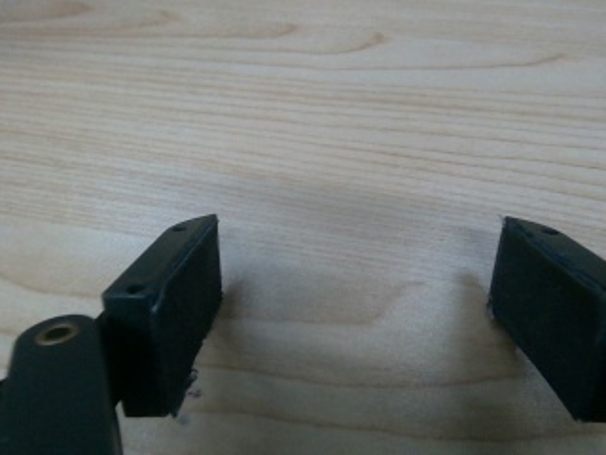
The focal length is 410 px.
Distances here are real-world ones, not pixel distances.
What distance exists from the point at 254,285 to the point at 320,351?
0.024 m

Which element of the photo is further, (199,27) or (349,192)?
(199,27)

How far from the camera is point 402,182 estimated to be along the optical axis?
12.1 centimetres

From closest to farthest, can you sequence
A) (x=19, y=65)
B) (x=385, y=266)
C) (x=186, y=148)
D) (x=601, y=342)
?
(x=601, y=342), (x=385, y=266), (x=186, y=148), (x=19, y=65)

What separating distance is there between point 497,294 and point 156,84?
0.419 ft

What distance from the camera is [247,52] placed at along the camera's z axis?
0.151 meters

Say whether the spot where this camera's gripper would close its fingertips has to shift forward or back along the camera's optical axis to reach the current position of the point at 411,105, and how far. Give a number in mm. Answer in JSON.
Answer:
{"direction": "forward", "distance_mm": 24}

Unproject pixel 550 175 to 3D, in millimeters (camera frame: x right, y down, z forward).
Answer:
(74, -16, 120)

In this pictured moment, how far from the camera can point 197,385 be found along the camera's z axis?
0.316 feet

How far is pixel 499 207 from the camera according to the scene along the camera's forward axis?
116mm

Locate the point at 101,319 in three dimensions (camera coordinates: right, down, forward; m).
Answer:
(-0.030, 0.014, 0.063)

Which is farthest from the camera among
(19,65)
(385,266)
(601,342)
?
(19,65)

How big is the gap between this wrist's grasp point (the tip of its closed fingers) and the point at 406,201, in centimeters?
2.3

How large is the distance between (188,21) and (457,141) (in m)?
0.113

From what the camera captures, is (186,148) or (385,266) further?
(186,148)

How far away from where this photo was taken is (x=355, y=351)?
99 mm

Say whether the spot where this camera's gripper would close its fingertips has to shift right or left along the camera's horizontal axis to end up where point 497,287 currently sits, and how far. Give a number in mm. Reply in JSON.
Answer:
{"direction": "right", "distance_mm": 34}

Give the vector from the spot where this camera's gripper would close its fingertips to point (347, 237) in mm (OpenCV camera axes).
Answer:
(0, -4, 2)

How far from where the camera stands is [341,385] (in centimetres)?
9.5

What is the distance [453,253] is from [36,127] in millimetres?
137

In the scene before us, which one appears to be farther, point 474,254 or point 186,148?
point 186,148

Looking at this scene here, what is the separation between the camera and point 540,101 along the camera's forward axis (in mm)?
134

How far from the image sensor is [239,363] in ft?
0.323

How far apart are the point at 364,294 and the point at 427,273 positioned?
0.018 meters

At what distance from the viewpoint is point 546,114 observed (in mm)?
131

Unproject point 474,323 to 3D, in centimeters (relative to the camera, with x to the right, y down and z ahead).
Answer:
(4.3, 2.4, 10.1)

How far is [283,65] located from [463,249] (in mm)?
89
